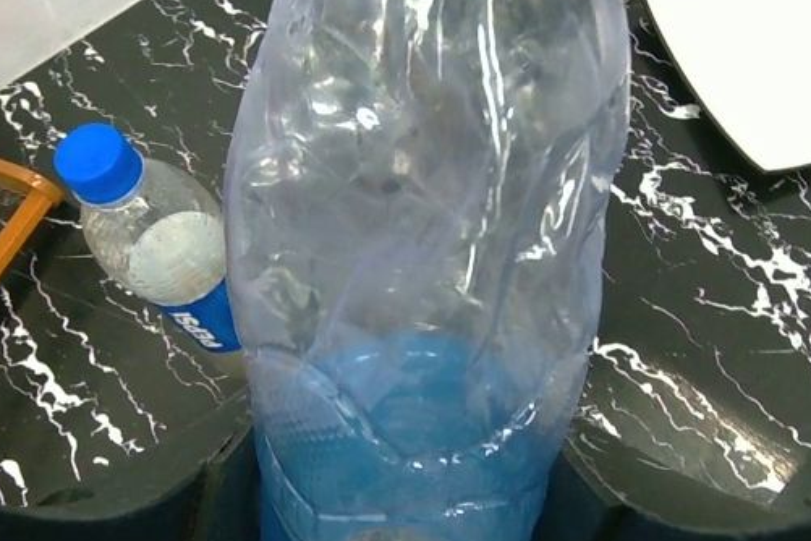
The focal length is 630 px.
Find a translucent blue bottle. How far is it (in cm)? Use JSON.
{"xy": [431, 132], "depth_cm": 8.1}
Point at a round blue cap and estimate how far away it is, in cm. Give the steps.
Location: (99, 167)
Opposite edges: (71, 133), (126, 195)
Apparent size = sqrt((126 - 71)**2 + (195 - 133)**2) = 83 px
True size ~ 3.2 cm
Depth = focal length * true size / apparent size = 630 * 3.2 / 83 = 24.3 cm
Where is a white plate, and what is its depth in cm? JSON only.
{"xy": [800, 46], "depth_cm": 52.9}
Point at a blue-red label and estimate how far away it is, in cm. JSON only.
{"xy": [204, 318], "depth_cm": 35.1}
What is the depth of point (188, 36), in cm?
60.5
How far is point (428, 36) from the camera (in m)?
0.08
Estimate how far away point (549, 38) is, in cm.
8.1
